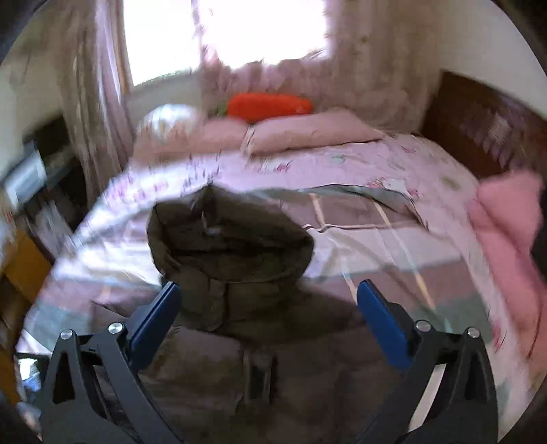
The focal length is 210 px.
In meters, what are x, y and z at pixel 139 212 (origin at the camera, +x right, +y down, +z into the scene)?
(-0.462, -0.036, 0.642)

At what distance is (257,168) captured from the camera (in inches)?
31.99

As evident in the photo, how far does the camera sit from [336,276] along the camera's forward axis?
420 millimetres

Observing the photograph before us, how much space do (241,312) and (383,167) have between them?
77.5cm

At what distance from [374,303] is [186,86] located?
149.8 cm

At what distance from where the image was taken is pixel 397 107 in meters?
1.078

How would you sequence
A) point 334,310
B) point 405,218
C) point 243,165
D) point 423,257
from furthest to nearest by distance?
point 243,165 → point 405,218 → point 423,257 → point 334,310

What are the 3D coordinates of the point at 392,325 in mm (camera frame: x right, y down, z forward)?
(53, 44, 72)

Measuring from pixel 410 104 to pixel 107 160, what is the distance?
2.201 meters

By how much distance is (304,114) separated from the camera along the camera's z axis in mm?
1071

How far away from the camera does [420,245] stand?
1.514 feet

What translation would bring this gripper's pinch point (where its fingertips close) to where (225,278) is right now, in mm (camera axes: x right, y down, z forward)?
(-77, 58, 215)

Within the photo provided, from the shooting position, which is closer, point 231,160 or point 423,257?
point 423,257

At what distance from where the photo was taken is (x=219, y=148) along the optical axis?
983 mm

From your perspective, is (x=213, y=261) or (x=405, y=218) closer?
(x=213, y=261)

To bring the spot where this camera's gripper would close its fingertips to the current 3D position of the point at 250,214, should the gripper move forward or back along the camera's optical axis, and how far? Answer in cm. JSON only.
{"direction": "forward", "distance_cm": 19.6}

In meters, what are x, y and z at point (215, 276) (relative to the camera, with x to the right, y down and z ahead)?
(-0.094, 0.092, 0.347)

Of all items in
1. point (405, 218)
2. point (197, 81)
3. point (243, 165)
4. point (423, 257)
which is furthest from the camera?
point (197, 81)

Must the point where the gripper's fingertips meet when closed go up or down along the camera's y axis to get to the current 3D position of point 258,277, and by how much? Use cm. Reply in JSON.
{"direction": "down", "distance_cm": 5.4}

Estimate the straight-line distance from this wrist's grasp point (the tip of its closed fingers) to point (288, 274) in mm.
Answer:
220

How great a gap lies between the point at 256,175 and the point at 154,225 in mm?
500

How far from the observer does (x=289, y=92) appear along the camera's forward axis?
44.01 inches

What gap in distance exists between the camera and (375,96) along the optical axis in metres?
1.067

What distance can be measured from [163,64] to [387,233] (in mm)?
1639

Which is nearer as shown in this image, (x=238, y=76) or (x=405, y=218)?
(x=405, y=218)

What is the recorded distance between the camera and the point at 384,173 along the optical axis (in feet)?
2.403

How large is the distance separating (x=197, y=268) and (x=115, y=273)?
0.317m
